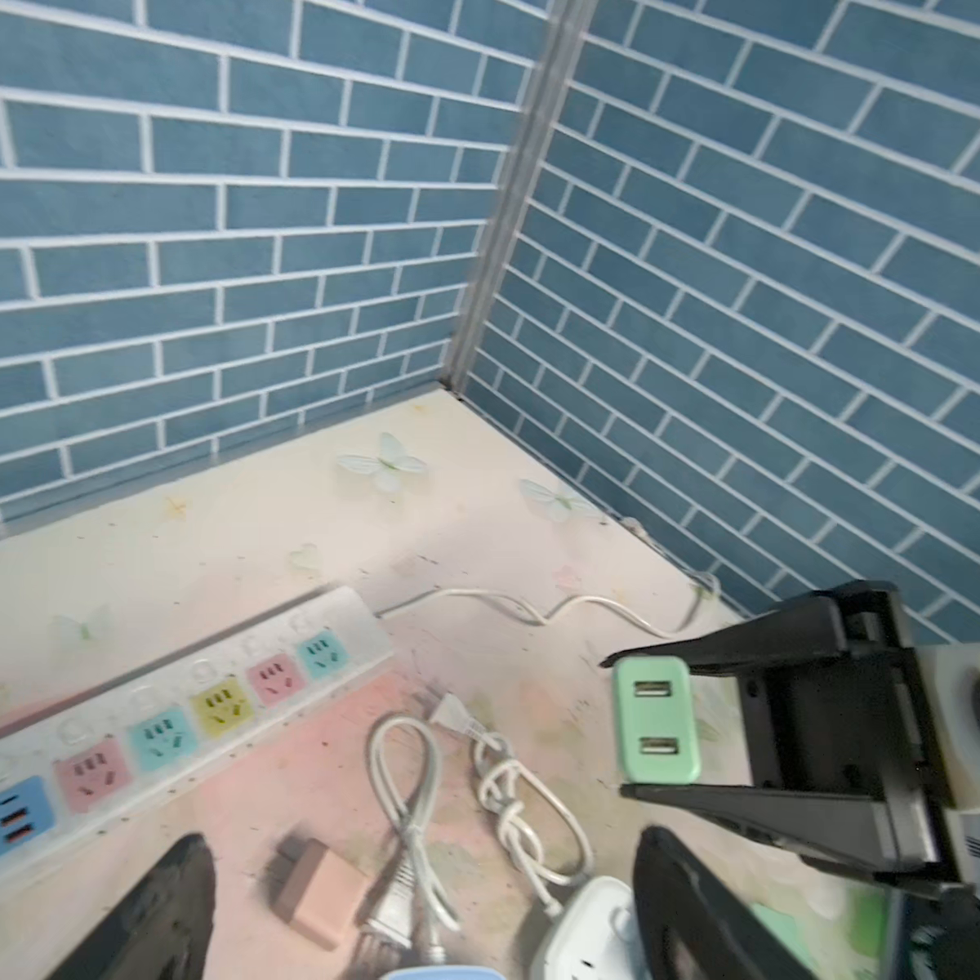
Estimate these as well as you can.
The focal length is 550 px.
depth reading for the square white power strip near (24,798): 31.9cm
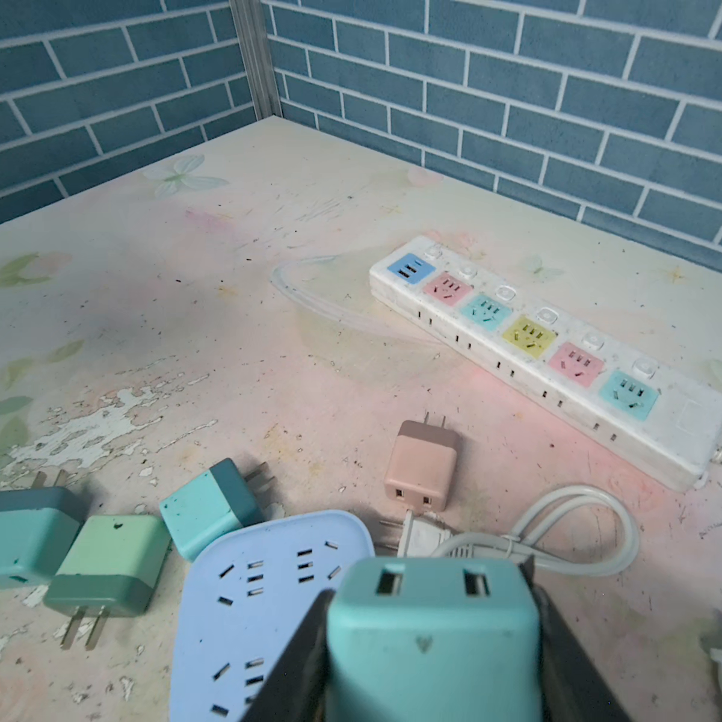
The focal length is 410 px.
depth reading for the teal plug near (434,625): 7.2cm
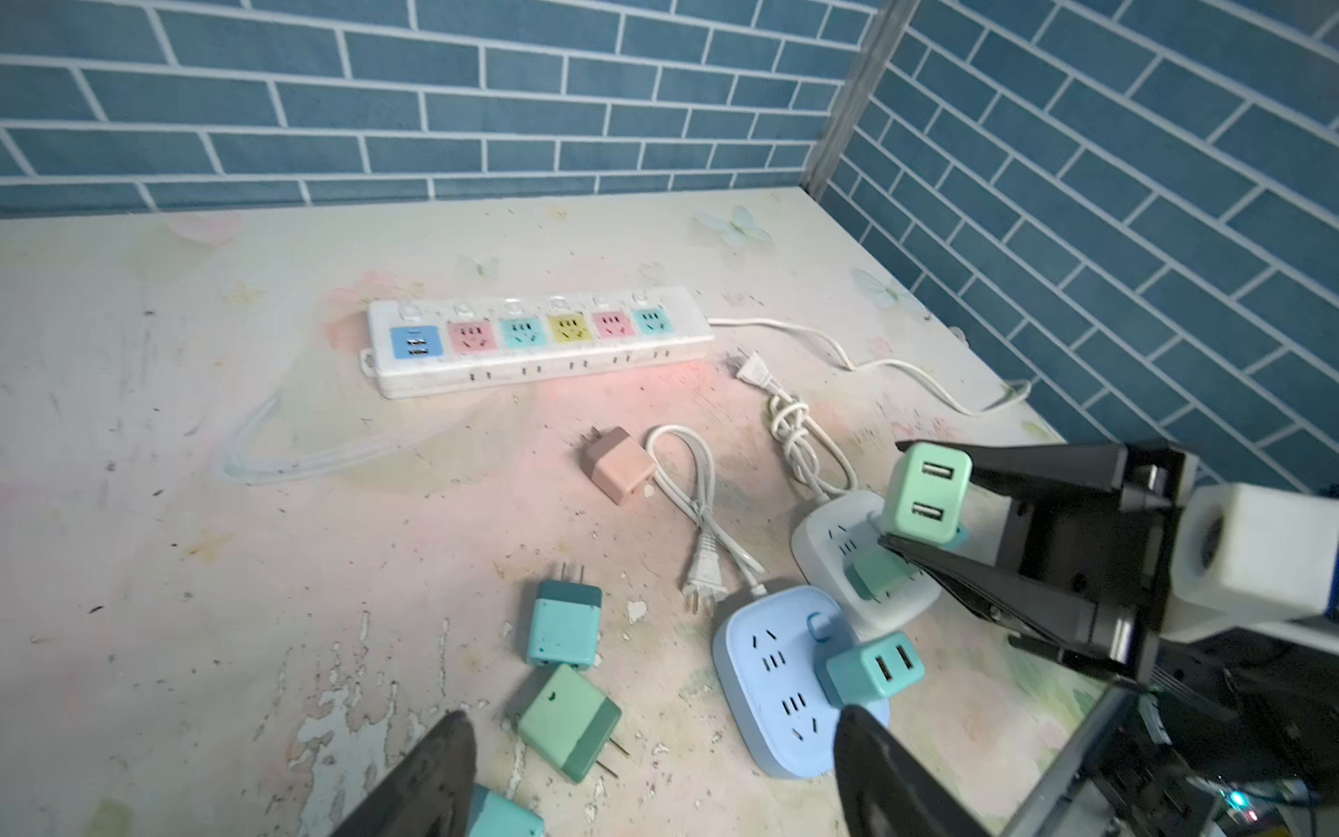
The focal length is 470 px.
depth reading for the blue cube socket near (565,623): 28.3cm
